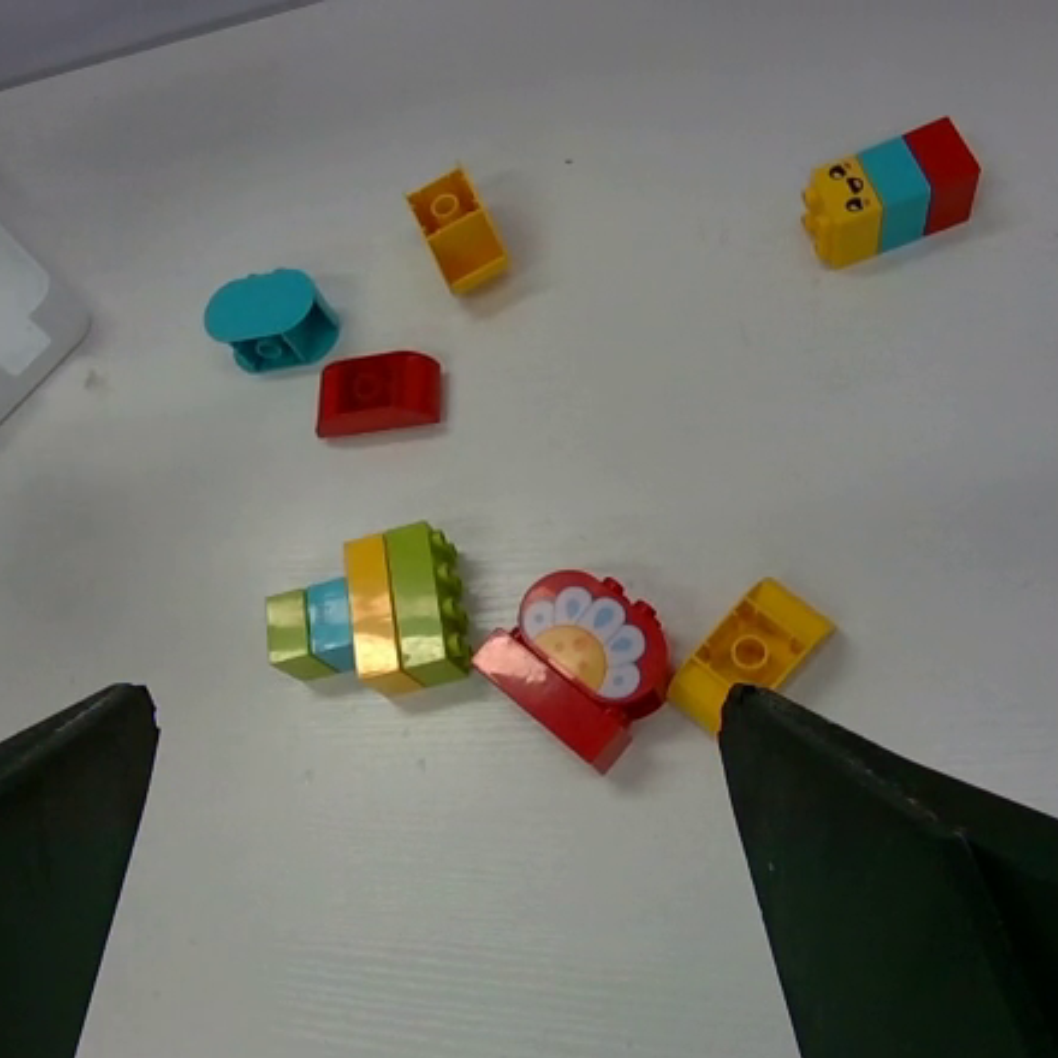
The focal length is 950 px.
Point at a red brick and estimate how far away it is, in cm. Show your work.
Location: (378, 390)
Endpoints: (319, 401), (440, 384)
Size in pixels = sqrt((440 - 319)^2 + (401 - 384)^2) = 122 px
Real size ≈ 5.9 cm
Depth = focal length * real size / size in pixels = 950 * 5.9 / 122 = 45.9 cm
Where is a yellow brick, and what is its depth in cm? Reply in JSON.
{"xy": [751, 650], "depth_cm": 35.8}
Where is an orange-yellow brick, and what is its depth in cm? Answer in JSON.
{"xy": [458, 229], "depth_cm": 43.6}
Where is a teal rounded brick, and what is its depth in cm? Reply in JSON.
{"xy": [268, 318], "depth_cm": 47.0}
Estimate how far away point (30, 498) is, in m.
0.525
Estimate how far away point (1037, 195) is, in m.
0.394
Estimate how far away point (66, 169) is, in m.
0.611
